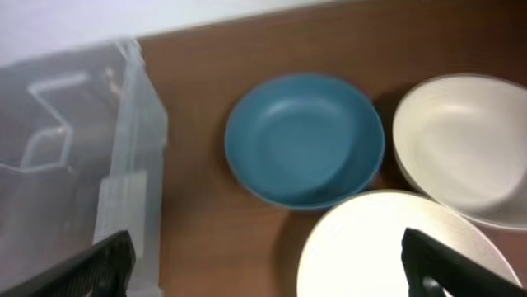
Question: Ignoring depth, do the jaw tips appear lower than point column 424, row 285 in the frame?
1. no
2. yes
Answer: 1.

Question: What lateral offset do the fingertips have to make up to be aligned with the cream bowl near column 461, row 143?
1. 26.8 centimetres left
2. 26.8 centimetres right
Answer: 2.

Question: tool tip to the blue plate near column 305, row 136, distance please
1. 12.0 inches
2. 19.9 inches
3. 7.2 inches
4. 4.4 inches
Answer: 1.

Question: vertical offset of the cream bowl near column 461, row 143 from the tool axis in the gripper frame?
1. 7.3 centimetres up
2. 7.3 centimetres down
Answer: 2.

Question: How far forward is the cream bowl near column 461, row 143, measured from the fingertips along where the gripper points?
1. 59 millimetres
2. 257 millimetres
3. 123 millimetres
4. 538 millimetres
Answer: 2.

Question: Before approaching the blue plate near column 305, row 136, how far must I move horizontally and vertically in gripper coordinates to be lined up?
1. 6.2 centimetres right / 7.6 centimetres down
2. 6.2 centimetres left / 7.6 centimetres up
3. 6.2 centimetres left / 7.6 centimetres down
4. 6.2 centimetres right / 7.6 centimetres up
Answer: 1.

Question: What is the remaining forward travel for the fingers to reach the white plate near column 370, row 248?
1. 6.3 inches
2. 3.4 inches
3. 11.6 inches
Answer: 1.

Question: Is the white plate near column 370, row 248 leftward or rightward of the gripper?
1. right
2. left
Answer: 1.

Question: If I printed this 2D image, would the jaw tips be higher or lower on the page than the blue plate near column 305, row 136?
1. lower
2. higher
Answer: 1.

